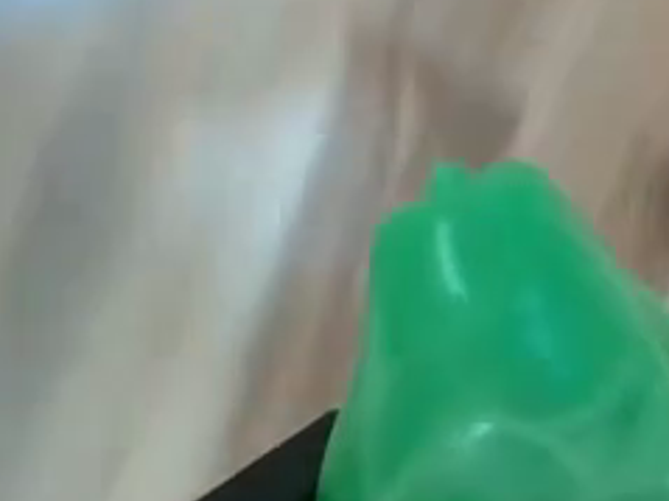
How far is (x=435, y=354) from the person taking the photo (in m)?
0.08

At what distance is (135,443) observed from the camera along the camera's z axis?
200 millimetres

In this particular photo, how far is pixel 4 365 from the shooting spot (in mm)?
203

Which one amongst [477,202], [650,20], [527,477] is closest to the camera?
[527,477]

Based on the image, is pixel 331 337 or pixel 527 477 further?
pixel 331 337

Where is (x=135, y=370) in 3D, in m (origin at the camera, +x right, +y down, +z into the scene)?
(-0.041, 0.026, 0.200)

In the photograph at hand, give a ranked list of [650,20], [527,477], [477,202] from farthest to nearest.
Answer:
[650,20] → [477,202] → [527,477]

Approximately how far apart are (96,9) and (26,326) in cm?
6.8

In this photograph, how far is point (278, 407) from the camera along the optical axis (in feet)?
0.64

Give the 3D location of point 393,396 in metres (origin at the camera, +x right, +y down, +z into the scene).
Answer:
(0.006, 0.013, 0.083)

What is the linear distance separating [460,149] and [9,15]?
0.319 ft

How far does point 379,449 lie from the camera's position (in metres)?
0.08

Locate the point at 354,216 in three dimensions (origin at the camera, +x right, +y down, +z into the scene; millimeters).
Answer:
(5, -7, 194)

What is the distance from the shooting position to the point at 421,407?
0.08 metres

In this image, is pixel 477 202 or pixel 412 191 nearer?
pixel 477 202

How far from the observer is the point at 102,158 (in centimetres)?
20.0

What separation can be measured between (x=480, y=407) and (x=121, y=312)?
0.14m

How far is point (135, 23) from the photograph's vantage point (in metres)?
0.20

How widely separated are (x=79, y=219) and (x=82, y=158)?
13 mm

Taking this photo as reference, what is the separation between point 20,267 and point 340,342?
2.71 inches

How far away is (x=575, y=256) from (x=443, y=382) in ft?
0.06

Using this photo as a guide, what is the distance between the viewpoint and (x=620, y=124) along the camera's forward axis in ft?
0.62

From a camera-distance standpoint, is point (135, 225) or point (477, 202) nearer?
point (477, 202)
